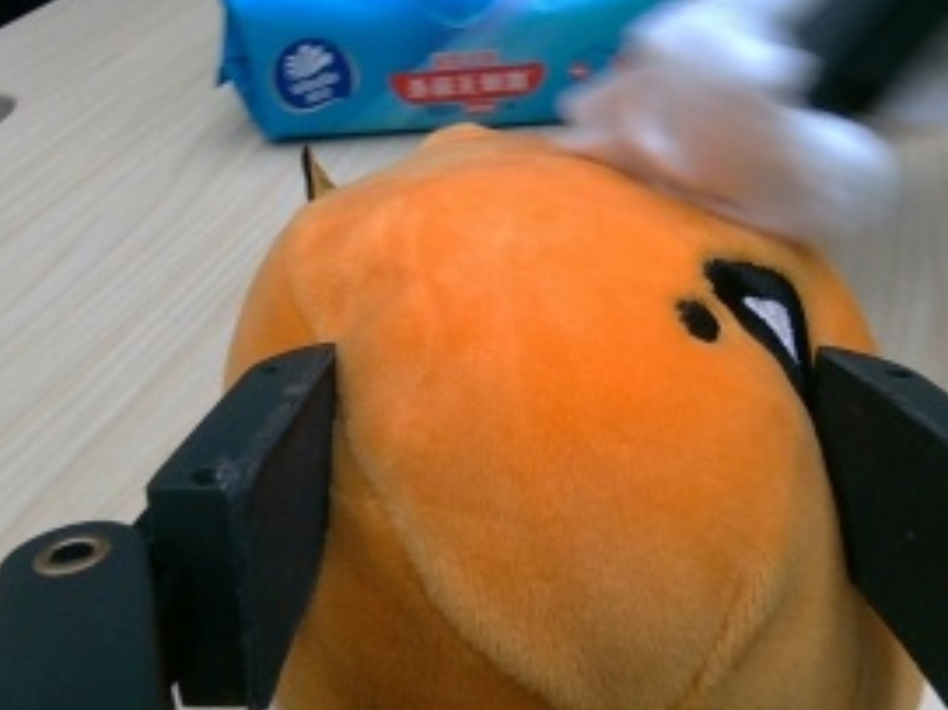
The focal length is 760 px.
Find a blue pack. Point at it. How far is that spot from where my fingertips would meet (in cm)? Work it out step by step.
Where the fingertips would meet: at (571, 397), depth ≈ 11.4 cm
Blue pack: at (407, 26), depth ≈ 29.0 cm
Ahead = object depth - fingertip depth = 29.0 - 11.4 = 17.6 cm
Right of the fingertips ≈ -4.8 cm
Down from the fingertips ≈ -13.0 cm
Straight-line distance = sqrt(ahead^2 + right^2 + down^2) = sqrt(17.6^2 + (-4.8)^2 + (-13.0)^2) = 22.4 cm
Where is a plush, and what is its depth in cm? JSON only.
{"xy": [585, 603], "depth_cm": 7.2}
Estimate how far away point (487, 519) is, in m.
0.076
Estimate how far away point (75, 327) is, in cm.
25.8
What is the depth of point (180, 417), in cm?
22.5
